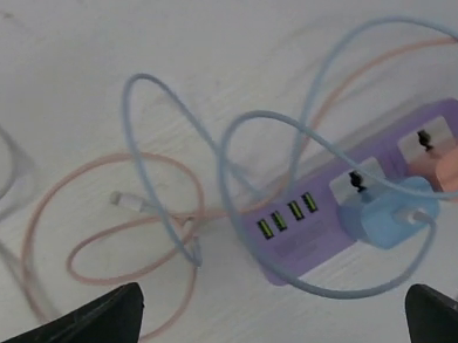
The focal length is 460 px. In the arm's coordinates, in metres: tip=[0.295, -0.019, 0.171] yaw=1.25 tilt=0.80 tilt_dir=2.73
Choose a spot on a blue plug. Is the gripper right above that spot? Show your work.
Blue plug: at (374, 217)
Where the gripper would land: (256, 253)
Error right in the picture: about 0.060 m
Error up in the picture: about 0.023 m
Picture right, in the arm's axes = (cos(yaw), sin(yaw)) = (cos(1.25), sin(1.25)) = (0.315, 0.949)
Picture up, in the arm's axes = (-sin(yaw), cos(yaw)) = (-0.949, 0.315)
Move = error right * picture right + error up * picture up = 0.060 * (0.315, 0.949) + 0.023 * (-0.949, 0.315) = (-0.003, 0.064) m
Goal = tip + move = (0.295, -0.019) + (-0.003, 0.064) = (0.292, 0.045) m
Distance to move = sqrt((-0.003)^2 + 0.064^2) = 0.064 m
Lined up (within 0.02 m)? 0.064 >= 0.02, so no
